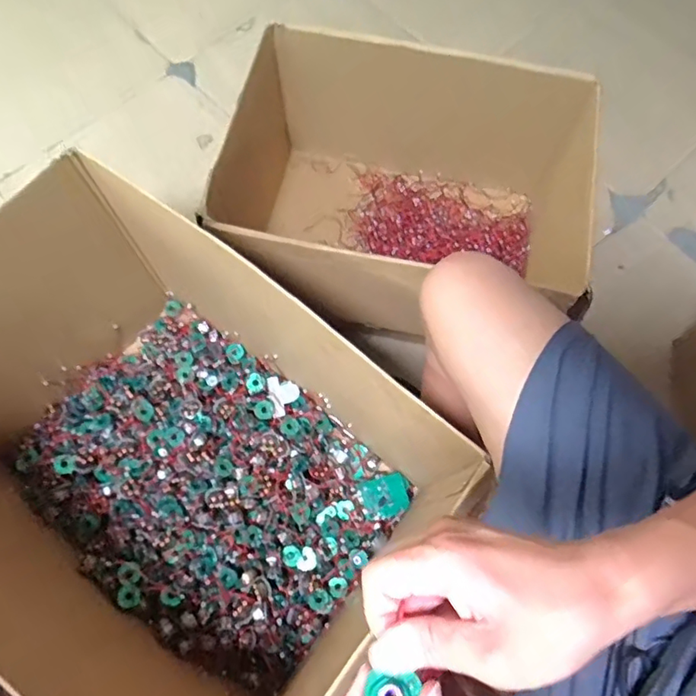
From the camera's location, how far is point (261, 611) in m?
0.82

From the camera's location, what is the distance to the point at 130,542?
0.86 m

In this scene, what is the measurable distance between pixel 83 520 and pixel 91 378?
0.835ft

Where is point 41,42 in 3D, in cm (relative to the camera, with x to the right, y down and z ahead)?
(-76.9, -76.7, 134.9)

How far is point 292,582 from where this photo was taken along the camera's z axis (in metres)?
0.87

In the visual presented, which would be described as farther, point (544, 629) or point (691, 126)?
point (691, 126)

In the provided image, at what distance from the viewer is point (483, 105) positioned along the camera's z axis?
1010 millimetres

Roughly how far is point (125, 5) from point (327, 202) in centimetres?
80.4

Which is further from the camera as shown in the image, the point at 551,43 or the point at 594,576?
the point at 551,43

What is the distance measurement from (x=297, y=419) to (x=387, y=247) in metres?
0.42

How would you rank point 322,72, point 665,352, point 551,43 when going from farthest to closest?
1. point 551,43
2. point 665,352
3. point 322,72

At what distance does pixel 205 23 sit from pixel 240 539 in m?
1.28

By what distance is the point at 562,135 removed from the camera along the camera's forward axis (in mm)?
958

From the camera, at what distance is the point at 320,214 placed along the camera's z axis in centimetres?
117.2

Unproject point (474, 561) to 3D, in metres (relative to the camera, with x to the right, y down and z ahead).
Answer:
(0.060, 0.101, 0.255)

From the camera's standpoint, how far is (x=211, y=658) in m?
0.80

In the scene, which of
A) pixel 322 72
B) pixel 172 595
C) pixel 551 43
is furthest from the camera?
pixel 551 43

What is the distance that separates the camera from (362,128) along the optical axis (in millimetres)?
1153

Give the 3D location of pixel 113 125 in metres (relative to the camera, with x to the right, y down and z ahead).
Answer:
(-0.483, -0.459, 1.109)

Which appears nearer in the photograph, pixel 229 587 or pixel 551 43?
pixel 229 587

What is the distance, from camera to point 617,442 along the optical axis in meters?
0.45

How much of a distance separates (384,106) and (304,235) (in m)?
0.30

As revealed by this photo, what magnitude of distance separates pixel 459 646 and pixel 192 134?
1.23 m
